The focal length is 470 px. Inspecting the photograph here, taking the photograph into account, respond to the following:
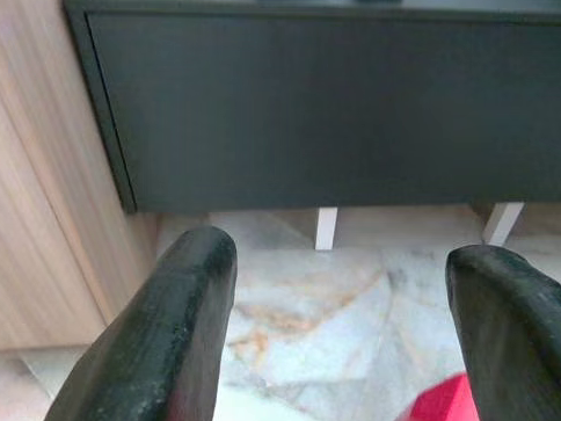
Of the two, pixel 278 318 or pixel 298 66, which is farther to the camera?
pixel 278 318

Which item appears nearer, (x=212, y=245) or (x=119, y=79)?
(x=212, y=245)

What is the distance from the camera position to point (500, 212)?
101.3 centimetres

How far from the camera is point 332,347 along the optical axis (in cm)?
88.2

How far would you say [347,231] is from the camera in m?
1.105

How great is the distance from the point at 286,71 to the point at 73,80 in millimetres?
272

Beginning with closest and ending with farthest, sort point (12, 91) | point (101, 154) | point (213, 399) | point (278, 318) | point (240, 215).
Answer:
1. point (213, 399)
2. point (12, 91)
3. point (101, 154)
4. point (278, 318)
5. point (240, 215)

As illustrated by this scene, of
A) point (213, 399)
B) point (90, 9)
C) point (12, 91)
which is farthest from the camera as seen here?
point (90, 9)

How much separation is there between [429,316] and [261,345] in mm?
340

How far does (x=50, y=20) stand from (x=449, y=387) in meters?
0.561

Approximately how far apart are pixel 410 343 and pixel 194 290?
2.911 feet

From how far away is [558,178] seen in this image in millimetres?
824

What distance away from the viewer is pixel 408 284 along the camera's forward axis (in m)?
0.991

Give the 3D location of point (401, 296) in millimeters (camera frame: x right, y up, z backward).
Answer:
(251, -177, -967)

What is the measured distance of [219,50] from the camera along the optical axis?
2.059ft

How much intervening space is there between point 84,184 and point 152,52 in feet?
0.632

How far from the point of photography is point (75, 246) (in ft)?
2.039

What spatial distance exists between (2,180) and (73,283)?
190mm

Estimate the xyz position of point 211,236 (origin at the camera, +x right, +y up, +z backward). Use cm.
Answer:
(-1.4, -0.5, -9.7)

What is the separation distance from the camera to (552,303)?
0.225 feet

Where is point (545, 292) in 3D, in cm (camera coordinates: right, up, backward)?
(4.2, -1.3, -7.2)

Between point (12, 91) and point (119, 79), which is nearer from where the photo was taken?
point (12, 91)

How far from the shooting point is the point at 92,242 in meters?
0.660
